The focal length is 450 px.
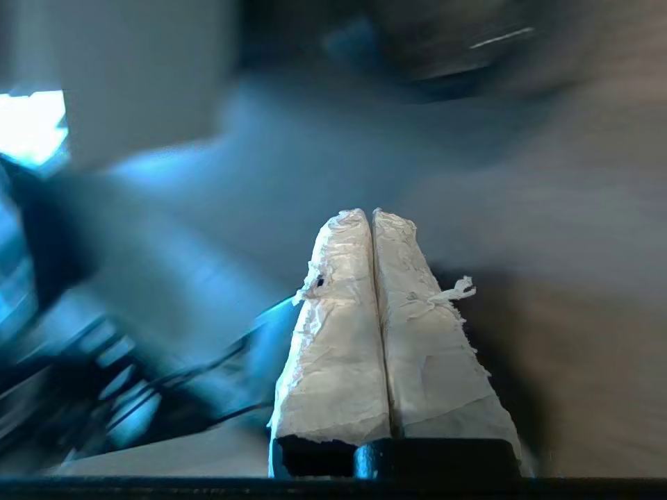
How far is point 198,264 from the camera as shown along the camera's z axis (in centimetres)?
118.5

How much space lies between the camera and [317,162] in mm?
886

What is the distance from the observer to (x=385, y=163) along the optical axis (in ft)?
2.625

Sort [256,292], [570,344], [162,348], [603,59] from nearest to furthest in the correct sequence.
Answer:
[603,59] < [570,344] < [256,292] < [162,348]

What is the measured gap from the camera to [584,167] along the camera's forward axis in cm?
62.2

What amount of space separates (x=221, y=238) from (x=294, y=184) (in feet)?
0.930

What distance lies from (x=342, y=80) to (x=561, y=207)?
0.429m

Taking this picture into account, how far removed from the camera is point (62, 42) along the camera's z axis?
0.571 metres

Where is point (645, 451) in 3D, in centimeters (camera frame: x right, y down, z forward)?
(46.7, 30.2, 66.7)

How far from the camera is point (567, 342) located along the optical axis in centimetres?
69.7

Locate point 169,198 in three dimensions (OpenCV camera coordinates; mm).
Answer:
(-437, -137, 1183)

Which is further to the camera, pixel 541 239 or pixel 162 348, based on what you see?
pixel 162 348

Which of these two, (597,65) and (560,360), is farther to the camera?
(560,360)

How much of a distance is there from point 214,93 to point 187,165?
35.5 cm

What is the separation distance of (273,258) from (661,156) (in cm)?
73.2

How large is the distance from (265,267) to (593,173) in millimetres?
687

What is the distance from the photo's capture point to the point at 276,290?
1.042m

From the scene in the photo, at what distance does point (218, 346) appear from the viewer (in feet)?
4.049

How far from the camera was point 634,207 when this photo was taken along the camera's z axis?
1.964 ft

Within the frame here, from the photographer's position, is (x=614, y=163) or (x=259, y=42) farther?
(x=259, y=42)

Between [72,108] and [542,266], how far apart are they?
722 mm

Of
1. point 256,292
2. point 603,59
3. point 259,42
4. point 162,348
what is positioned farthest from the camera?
point 162,348

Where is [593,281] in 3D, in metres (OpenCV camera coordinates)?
(0.378, 0.046, 0.652)
